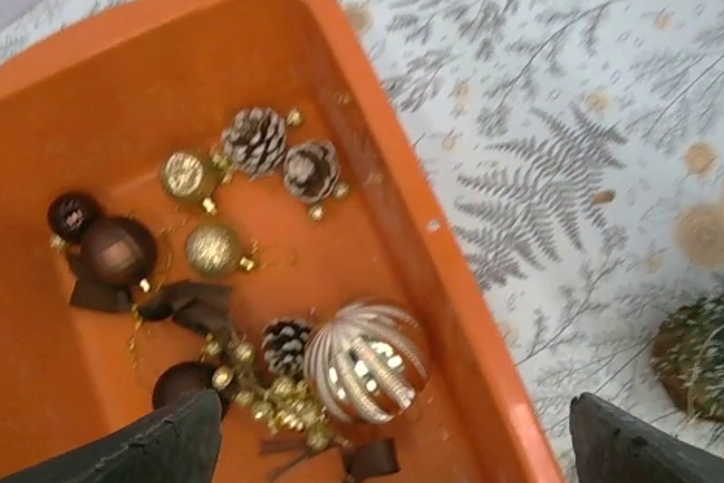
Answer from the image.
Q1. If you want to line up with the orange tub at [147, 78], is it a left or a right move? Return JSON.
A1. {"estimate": "left"}

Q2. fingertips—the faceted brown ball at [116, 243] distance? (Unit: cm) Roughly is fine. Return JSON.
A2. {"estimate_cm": 31}

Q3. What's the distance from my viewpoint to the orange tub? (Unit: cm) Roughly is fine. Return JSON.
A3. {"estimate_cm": 37}

